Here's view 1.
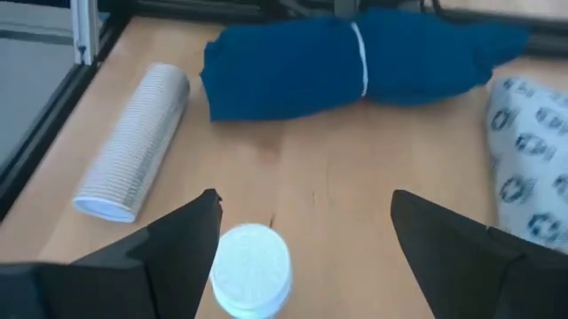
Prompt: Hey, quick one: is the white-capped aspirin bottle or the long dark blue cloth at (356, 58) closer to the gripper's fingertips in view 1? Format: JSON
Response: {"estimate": "white-capped aspirin bottle"}

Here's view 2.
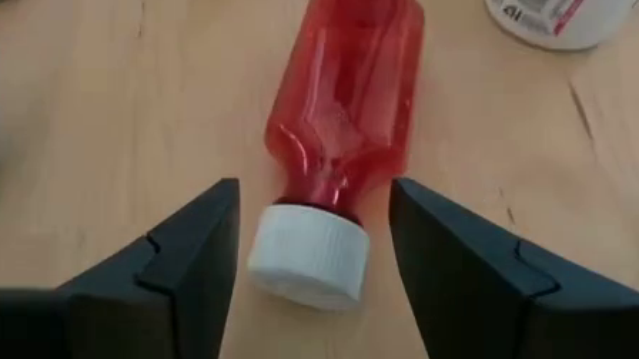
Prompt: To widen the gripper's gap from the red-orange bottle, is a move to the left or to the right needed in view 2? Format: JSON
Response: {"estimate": "left"}

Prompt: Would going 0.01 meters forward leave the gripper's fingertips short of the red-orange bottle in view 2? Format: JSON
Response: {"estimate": true}

